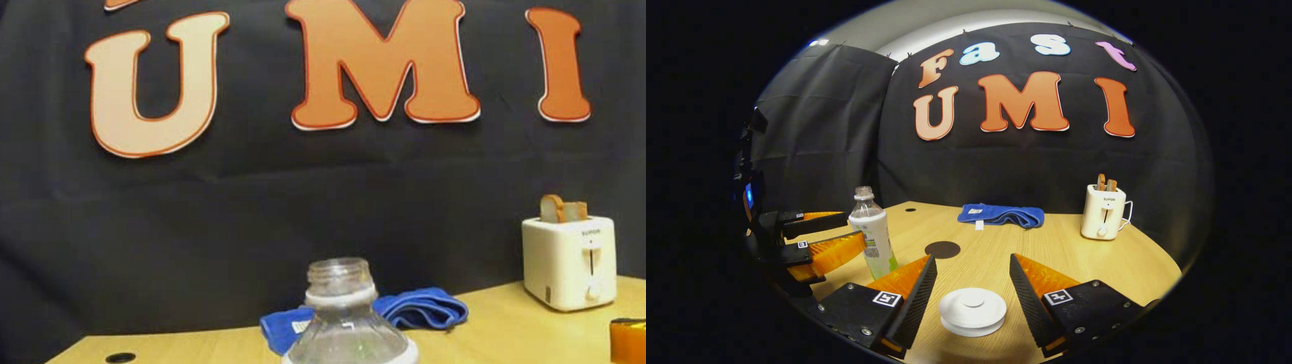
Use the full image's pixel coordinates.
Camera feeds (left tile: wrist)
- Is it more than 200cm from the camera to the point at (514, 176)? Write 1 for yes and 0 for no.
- 0
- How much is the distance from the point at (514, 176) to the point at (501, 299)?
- about 26.5cm
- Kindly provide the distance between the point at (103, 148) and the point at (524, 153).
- about 79.0cm
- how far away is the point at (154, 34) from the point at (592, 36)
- about 90.5cm
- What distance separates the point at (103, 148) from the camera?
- about 64.9cm
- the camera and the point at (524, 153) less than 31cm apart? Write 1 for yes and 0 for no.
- 0
